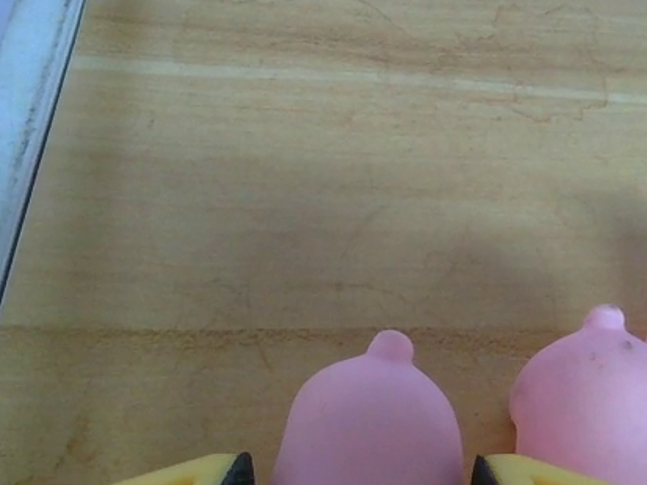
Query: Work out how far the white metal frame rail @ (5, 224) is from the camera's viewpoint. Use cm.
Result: 10.2 cm.
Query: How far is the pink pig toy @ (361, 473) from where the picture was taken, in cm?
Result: 8.0 cm.
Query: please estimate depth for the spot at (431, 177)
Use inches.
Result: 5.7 in.
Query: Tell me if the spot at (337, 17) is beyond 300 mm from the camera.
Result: No.
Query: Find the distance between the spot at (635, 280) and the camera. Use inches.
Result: 5.3 in.
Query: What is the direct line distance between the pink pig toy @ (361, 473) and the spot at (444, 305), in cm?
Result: 5.4 cm.
